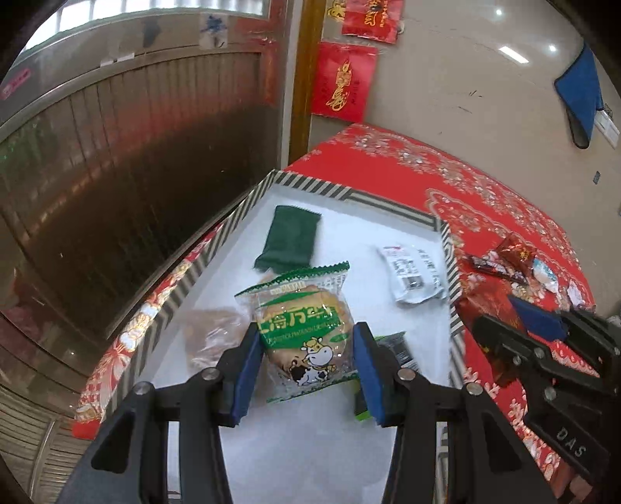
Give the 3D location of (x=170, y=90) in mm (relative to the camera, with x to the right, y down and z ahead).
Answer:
(-231, -298, 270)

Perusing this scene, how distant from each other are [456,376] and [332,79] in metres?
0.759

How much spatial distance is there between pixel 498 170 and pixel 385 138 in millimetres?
382

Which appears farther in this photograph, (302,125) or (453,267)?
(302,125)

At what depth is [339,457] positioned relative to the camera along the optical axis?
0.404 ft

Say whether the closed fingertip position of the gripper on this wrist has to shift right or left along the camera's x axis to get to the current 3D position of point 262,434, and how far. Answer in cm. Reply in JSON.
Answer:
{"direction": "left", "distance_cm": 3.0}

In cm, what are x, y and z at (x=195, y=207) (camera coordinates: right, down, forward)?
(-25.1, -13.3, 48.3)

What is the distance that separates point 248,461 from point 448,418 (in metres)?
0.129

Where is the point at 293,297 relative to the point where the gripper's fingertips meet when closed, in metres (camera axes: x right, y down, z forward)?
(-0.006, -0.019, -0.014)

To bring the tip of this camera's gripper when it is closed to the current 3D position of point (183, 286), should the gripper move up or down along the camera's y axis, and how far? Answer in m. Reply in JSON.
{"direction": "up", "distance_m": 0.020}

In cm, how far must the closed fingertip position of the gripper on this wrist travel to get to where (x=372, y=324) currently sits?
8.4

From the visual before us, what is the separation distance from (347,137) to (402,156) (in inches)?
5.22

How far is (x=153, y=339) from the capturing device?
0.452ft

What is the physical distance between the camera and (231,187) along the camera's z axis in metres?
0.583

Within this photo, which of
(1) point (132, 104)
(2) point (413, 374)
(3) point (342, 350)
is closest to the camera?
(2) point (413, 374)

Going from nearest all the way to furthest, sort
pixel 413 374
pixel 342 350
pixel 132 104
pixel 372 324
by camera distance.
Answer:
pixel 413 374
pixel 342 350
pixel 372 324
pixel 132 104

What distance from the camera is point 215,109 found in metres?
0.393

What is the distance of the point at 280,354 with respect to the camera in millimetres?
103

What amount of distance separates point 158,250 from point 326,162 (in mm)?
372

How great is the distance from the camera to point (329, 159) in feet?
1.274

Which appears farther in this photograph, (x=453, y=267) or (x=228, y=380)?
(x=453, y=267)

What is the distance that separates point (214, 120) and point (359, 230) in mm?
396

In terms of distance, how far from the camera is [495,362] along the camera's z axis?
0.091m

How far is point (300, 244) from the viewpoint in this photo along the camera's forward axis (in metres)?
0.230

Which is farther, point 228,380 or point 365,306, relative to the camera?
point 365,306

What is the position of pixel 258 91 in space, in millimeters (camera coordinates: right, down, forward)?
(-123, -443, 474)

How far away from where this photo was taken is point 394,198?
13.04 inches
